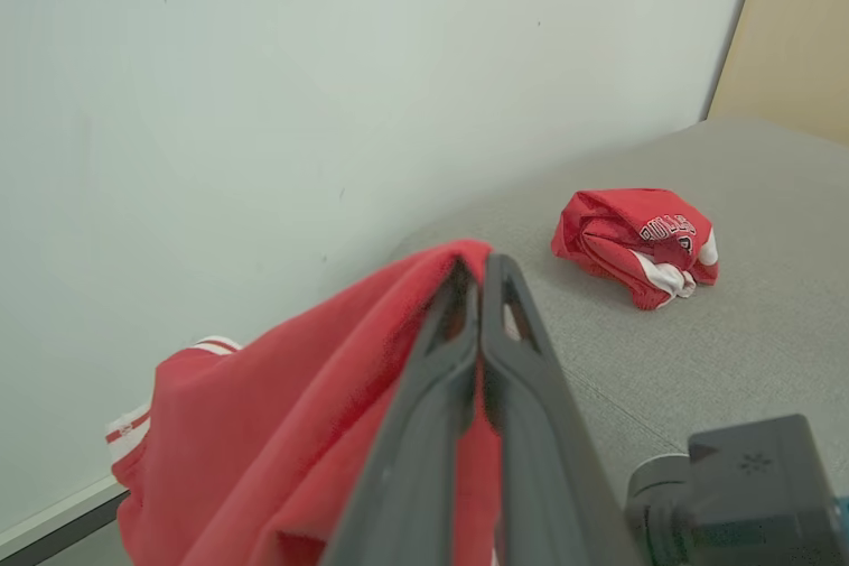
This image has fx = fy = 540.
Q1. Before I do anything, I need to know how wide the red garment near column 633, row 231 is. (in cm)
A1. 11.8 cm.

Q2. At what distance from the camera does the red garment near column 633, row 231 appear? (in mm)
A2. 595 mm.

